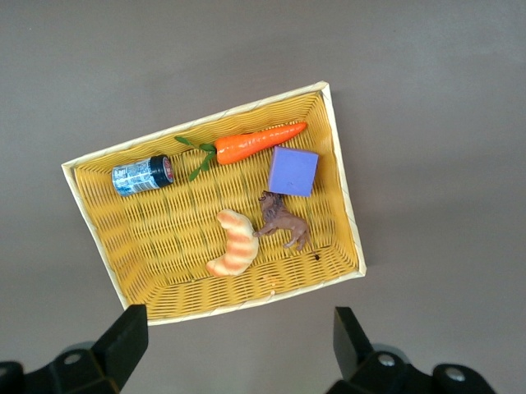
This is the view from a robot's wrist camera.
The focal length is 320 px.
width of the yellow basket at pixel (90, 213):
38.2 centimetres.
depth of the yellow basket at pixel (90, 213):
47.0 centimetres.
